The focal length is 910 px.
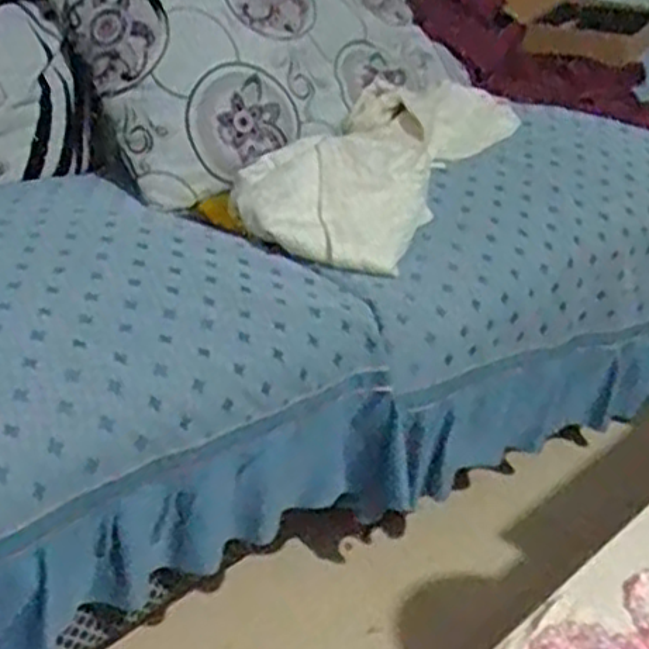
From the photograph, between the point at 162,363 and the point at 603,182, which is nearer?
the point at 162,363

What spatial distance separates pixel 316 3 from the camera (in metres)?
1.568

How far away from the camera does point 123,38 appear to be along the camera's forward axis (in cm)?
137.8

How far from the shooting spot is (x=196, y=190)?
1.420 meters

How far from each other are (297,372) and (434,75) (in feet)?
2.549

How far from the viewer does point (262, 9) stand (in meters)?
1.489

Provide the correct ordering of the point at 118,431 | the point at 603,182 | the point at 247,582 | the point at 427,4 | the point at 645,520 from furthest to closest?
the point at 427,4
the point at 603,182
the point at 247,582
the point at 118,431
the point at 645,520

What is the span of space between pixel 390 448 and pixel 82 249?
0.479 metres

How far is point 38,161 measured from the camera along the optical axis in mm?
1386

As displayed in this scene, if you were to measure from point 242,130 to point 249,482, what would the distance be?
0.598 metres

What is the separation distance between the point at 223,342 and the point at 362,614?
46.0 centimetres

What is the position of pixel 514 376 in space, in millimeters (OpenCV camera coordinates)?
(284, 78, 1388)

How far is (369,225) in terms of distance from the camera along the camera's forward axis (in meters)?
1.315

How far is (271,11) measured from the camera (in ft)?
4.927

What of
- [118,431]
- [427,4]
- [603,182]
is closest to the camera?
[118,431]

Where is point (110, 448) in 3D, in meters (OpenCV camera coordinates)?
(-0.224, 0.130, 0.942)

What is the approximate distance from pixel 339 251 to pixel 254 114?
313mm

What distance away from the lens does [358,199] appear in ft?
4.392

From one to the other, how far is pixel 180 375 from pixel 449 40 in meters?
1.202

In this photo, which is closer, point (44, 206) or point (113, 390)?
point (113, 390)

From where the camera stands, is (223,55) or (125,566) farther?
(223,55)

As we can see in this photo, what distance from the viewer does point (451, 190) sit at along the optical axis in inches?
55.79

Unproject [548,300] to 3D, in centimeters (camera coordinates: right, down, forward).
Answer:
(33.5, -3.6, 139.0)
